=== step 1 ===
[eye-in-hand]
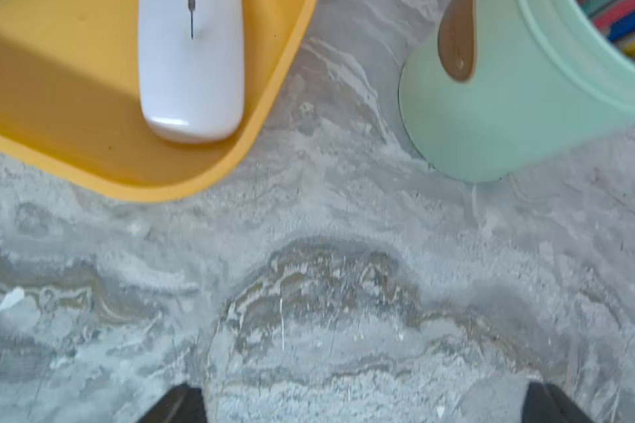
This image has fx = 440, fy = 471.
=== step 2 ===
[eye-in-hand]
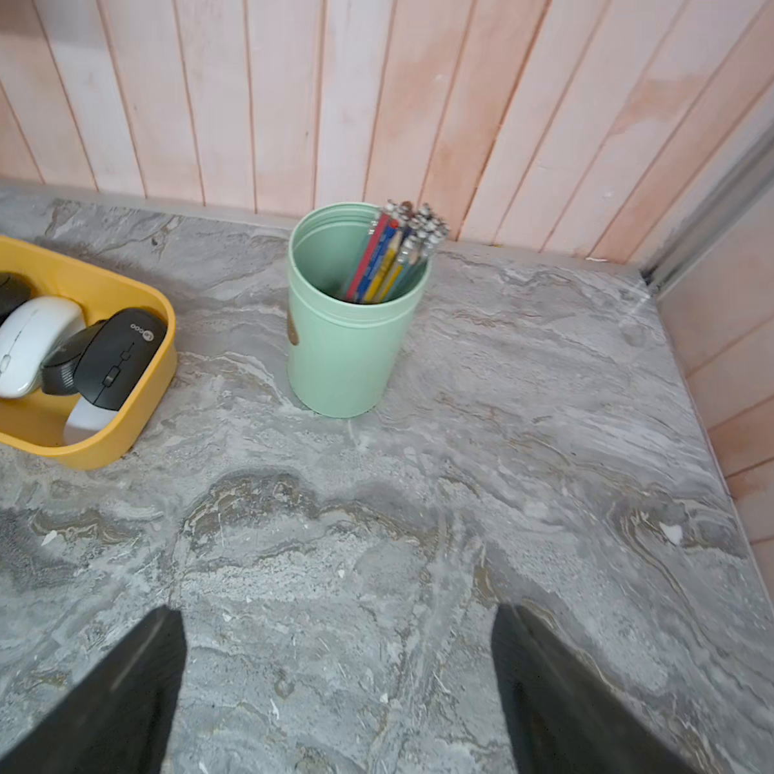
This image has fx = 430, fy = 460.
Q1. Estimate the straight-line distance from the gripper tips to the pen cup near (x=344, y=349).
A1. 0.264m.

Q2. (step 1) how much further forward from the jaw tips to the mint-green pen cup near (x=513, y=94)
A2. 0.142m.

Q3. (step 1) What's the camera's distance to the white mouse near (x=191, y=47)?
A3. 0.247m.

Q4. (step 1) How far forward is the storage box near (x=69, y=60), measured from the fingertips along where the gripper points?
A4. 0.186m.

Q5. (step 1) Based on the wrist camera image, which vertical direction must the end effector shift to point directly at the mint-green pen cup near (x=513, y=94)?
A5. Up.

